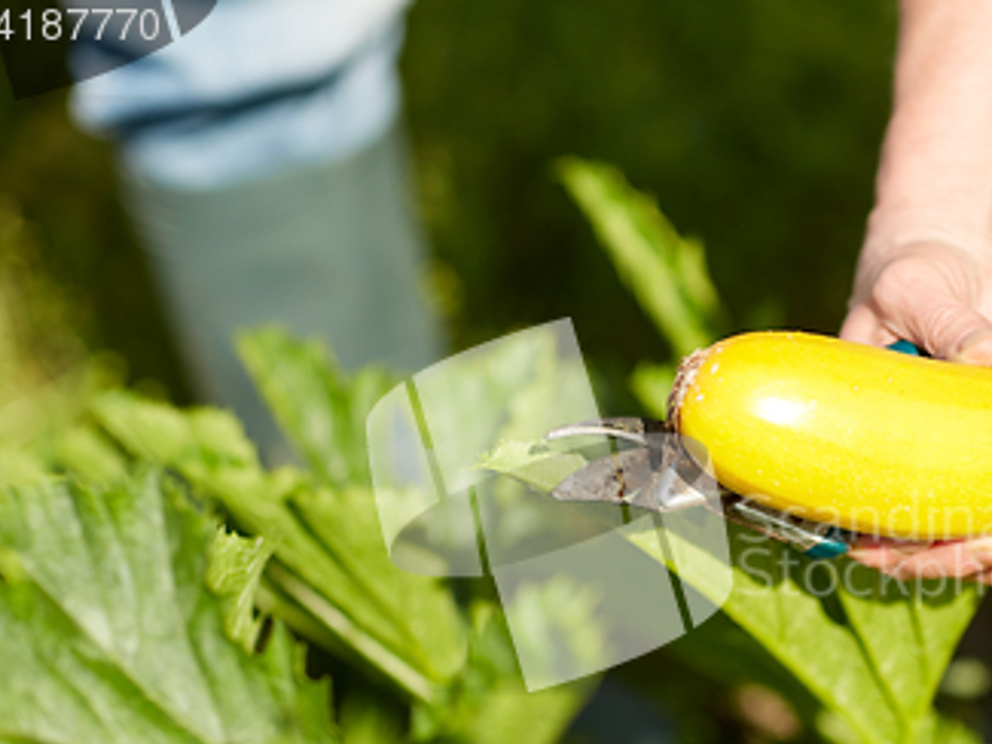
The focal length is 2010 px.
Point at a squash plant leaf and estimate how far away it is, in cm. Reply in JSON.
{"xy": [813, 620], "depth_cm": 74.2}
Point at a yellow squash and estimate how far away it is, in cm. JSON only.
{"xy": [935, 437], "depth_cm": 68.0}
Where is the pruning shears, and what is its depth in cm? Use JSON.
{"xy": [694, 480], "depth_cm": 70.1}
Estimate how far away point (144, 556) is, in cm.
64.7
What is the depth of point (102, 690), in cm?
62.7
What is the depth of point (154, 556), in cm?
64.6
